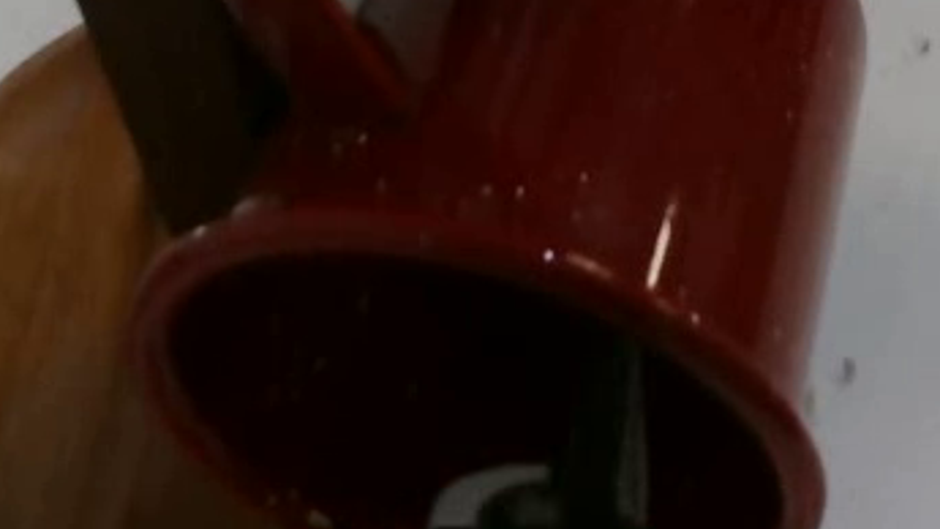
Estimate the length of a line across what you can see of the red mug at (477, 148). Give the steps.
Real size ≈ 8.4 cm
Opposite edges: (274, 131), (841, 180)
Size in the image = √((841 − 274)² + (180 − 131)²) = 569 px
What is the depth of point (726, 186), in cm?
22.0
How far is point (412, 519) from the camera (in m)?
0.264
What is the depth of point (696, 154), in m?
0.220
